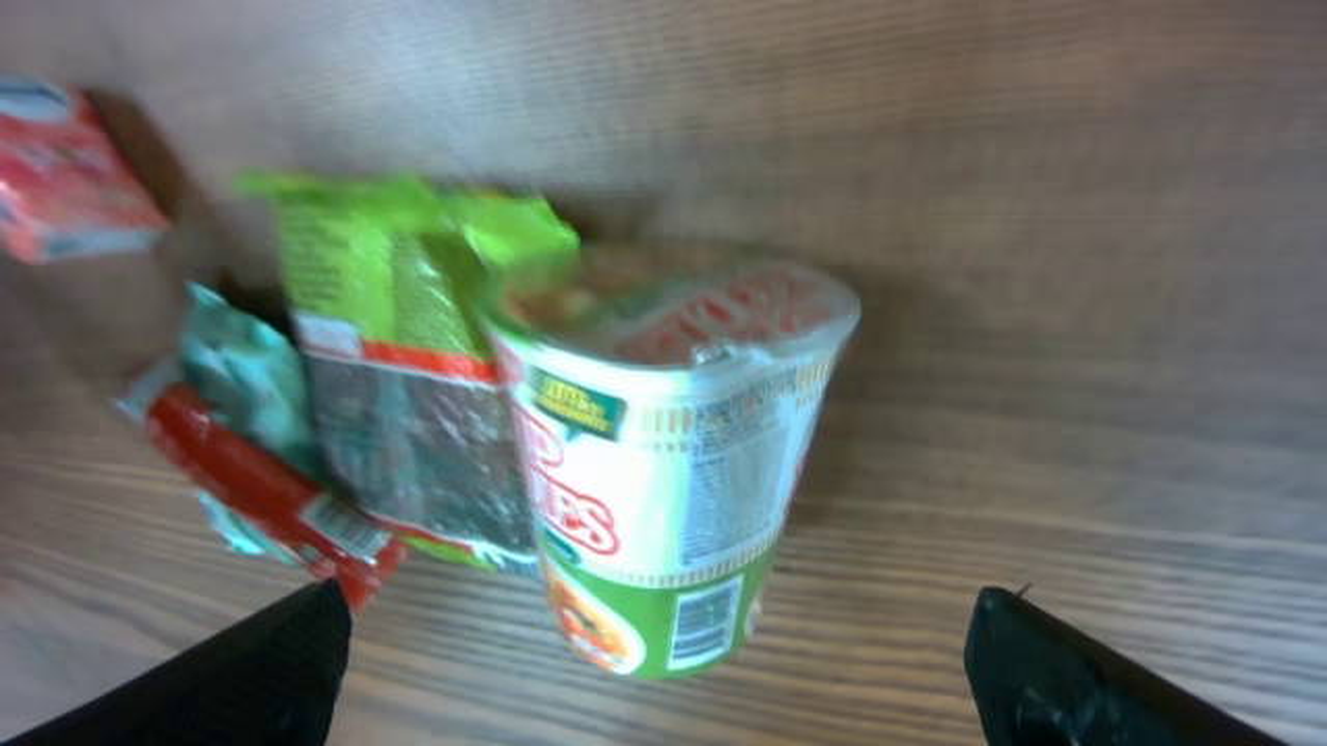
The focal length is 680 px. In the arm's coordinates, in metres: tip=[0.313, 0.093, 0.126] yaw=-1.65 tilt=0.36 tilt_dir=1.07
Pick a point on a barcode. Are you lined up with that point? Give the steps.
Barcode: at (708, 608)
Spot straight below the gripper: (749, 454)
Error right in the image ≈ -0.012 m
Error up in the image ≈ -0.051 m
Image right, in the arm's axes = (cos(yaw), sin(yaw)) = (cos(-1.65), sin(-1.65)) = (-0.079, -0.997)
Image up, in the arm's axes = (-sin(yaw), cos(yaw)) = (0.997, -0.079)
Move = error right * image right + error up * image up = -0.012 * (-0.079, -0.997) + (-0.051) * (0.997, -0.079) = (-0.050, 0.016) m
Target = tip + move = (0.313, 0.093) + (-0.050, 0.016) = (0.263, 0.109) m
Distance to move = sqrt((-0.050)^2 + 0.016^2) = 0.052 m
Lined up (within 0.02 m)? 0.052 >= 0.02, so no
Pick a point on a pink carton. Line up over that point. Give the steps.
Pink carton: at (79, 210)
Spot straight below the gripper: (749, 454)
Error right in the image ≈ -0.287 m
Error up in the image ≈ 0.046 m
Image right, in the arm's axes = (cos(yaw), sin(yaw)) = (cos(-1.65), sin(-1.65)) = (-0.079, -0.997)
Image up, in the arm's axes = (-sin(yaw), cos(yaw)) = (0.997, -0.079)
Move = error right * image right + error up * image up = -0.287 * (-0.079, -0.997) + 0.046 * (0.997, -0.079) = (0.069, 0.283) m
Target = tip + move = (0.313, 0.093) + (0.069, 0.283) = (0.382, 0.376) m
Distance to move = sqrt(0.069^2 + 0.283^2) = 0.291 m
Lined up to begin with (within 0.02 m)? 0.291 >= 0.02, so no
